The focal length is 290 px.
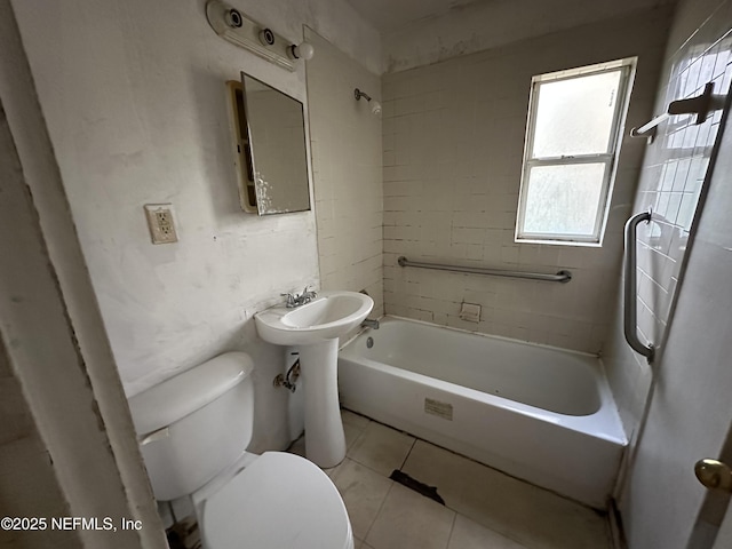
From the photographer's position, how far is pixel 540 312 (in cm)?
184

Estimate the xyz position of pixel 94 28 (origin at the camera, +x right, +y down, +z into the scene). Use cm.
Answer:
(-72, -65, 77)

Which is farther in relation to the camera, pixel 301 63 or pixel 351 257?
pixel 351 257

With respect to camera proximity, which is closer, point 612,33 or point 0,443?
point 0,443

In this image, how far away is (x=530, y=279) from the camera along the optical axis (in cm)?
182

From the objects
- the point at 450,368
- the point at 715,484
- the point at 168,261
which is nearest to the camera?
the point at 715,484

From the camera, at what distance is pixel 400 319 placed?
7.64 ft

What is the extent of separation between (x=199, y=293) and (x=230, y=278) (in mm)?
135

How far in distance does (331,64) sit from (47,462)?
184 cm

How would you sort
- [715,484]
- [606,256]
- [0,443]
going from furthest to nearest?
1. [606,256]
2. [715,484]
3. [0,443]

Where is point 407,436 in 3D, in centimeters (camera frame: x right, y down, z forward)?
(24, 94, 167)

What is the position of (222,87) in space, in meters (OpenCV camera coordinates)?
(-0.54, -0.70, 1.08)

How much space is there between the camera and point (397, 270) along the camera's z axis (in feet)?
7.48

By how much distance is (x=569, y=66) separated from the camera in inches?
59.6

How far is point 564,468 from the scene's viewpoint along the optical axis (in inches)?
50.1

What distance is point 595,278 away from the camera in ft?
5.42

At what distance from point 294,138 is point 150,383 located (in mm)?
1153

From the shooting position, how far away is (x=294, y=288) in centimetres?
150

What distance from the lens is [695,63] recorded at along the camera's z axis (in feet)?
3.29

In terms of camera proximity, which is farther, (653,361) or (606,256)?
(606,256)

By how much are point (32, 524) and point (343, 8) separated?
2.14 meters

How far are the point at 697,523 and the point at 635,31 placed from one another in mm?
1917

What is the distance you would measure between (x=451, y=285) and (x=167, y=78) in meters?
1.86
